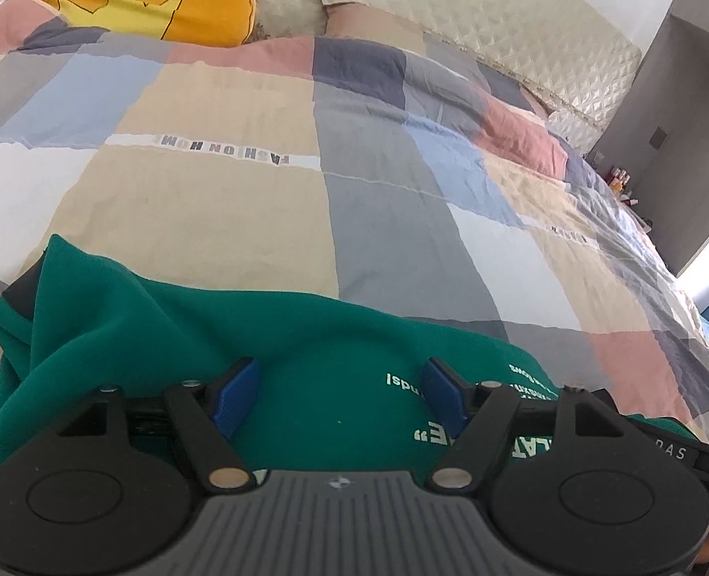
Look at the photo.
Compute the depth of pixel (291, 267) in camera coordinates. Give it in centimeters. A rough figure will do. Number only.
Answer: 31
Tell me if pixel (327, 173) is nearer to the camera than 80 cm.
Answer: Yep.
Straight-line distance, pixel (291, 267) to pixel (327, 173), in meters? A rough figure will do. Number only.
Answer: 0.16
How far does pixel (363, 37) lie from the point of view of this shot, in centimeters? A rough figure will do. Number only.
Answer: 71
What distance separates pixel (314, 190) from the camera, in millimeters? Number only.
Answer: 390
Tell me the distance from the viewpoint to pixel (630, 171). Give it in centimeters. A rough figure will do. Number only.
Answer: 126
